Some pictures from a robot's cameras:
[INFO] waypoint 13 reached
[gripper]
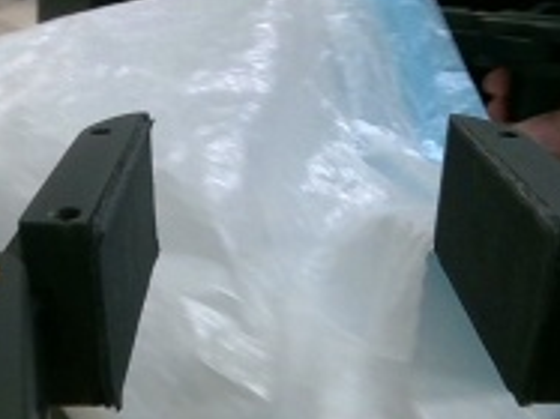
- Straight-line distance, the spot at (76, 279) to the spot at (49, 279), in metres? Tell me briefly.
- Close to 0.003 m.
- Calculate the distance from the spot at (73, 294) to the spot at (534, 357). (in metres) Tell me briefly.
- Around 0.059 m.
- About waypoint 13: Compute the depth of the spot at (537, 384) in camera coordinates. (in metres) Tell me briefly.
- 0.087 m.
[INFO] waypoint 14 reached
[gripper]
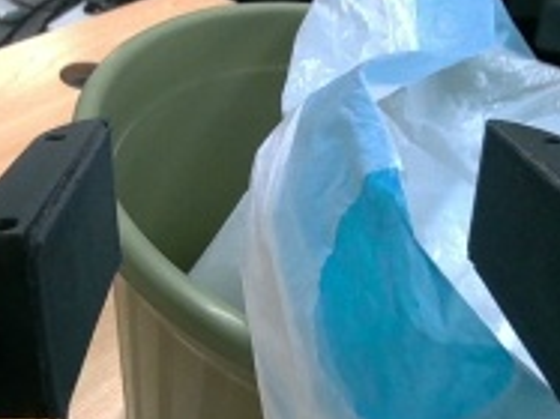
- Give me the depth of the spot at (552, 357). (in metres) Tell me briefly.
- The camera is 0.095 m from the spot at (552, 357).
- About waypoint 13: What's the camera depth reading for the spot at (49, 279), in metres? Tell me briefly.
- Somewhere near 0.078 m.
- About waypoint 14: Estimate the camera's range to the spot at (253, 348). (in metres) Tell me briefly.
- Its depth is about 0.161 m.
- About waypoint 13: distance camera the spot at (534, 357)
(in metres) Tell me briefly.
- Approximately 0.086 m.
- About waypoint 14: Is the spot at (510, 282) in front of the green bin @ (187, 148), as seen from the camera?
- yes
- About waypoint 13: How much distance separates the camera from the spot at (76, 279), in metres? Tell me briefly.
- I'd estimate 0.078 m.
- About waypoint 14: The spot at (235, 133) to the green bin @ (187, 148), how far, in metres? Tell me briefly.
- It comes to 0.027 m.
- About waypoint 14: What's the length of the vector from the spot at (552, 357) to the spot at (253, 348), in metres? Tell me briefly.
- 0.081 m
